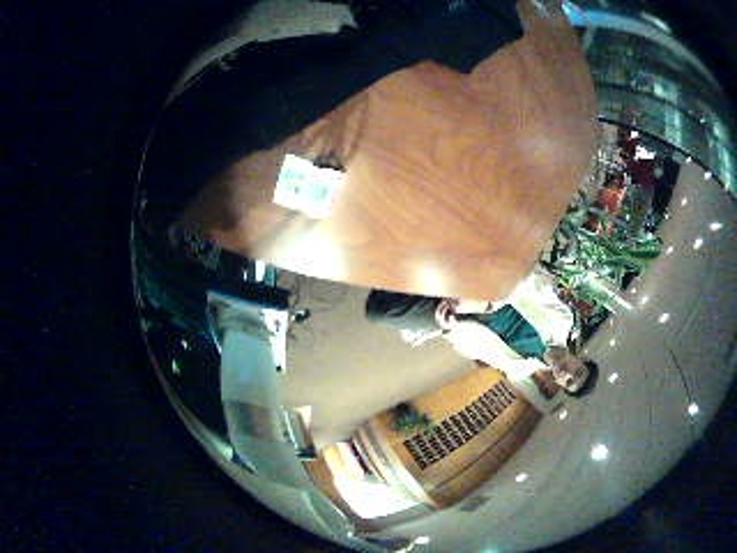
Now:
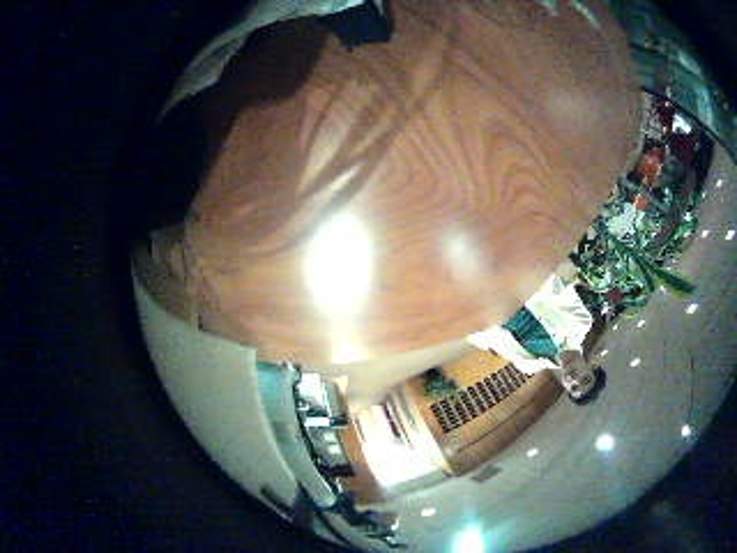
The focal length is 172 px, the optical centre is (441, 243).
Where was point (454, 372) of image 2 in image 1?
[426, 406]
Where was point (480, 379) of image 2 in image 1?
[454, 412]
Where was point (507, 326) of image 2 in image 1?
[492, 326]
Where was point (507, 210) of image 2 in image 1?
[527, 154]
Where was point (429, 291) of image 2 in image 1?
[485, 196]
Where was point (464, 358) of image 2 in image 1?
[435, 391]
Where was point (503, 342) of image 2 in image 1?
[489, 343]
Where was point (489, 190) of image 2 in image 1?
[522, 135]
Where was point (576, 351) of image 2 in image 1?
[564, 348]
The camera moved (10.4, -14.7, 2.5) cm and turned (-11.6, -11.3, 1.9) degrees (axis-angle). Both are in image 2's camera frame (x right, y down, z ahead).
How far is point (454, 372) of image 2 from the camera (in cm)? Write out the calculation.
Match in image 1: (426, 406)
Lens distortion: too large to triangulate
Depth ≈ 398.9 cm
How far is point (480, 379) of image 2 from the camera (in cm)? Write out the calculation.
Match in image 1: (454, 412)
Lens distortion: too large to triangulate
Depth ≈ 388.2 cm
